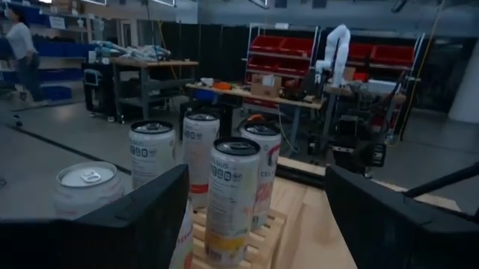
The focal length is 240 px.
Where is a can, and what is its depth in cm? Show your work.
Position in the image: (233, 186)
Opposite edges: (209, 199), (254, 202)
Apparent size = √((254 − 209)² + (202 − 199)²) = 45 px
Real size ≈ 5.2 cm
Distance from the camera = focal length × real size / apparent size = 240 × 5.2 / 45 = 27.7 cm
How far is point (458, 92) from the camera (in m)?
4.38
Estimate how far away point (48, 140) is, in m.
3.05
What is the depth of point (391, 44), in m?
4.17
